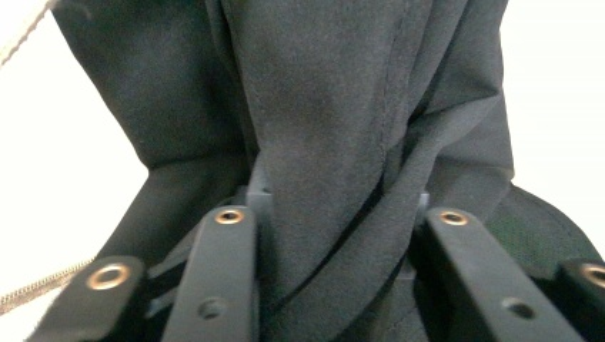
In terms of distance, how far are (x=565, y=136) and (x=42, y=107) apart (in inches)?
11.04

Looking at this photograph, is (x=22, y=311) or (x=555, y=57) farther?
(x=555, y=57)

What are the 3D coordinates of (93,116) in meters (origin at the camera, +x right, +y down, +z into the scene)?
(-0.095, -0.025, 0.139)

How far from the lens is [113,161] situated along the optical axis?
0.135m

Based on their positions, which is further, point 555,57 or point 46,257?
point 555,57

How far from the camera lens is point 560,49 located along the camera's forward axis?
20.7 centimetres

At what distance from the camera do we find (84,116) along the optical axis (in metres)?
0.138

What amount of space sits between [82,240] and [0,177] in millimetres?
42

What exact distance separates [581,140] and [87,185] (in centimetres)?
27.0

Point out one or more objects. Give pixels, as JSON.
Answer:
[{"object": "dark cloth", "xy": [336, 143]}]

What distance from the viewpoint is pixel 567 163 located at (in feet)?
0.596

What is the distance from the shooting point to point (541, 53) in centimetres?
20.3

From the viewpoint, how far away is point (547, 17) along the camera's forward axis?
213 mm

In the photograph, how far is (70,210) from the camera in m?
0.126

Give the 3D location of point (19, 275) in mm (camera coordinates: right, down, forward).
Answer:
(-107, 40, 117)

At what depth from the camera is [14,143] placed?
12.9 cm

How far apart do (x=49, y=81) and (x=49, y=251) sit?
0.076m
